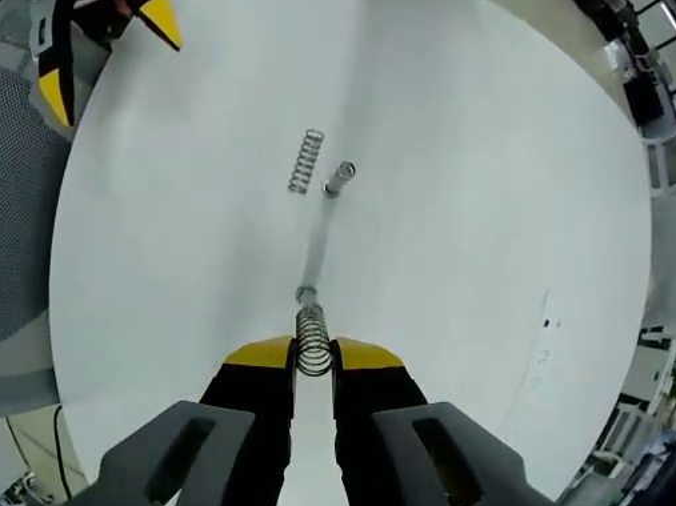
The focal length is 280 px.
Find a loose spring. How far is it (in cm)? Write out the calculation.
Position in the image: (307, 159)
Opposite edges: (295, 193), (316, 130)
Size in pixels = sqrt((316 - 295)^2 + (193 - 130)^2) = 66 px
Physical size: about 5.7 cm
Distance from the camera = focal length * physical size / size in pixels = 280 * 5.7 / 66 = 24.2 cm
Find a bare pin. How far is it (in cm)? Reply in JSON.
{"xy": [338, 177], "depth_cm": 18.0}
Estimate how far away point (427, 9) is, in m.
0.265
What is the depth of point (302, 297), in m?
0.218
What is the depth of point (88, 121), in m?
0.217
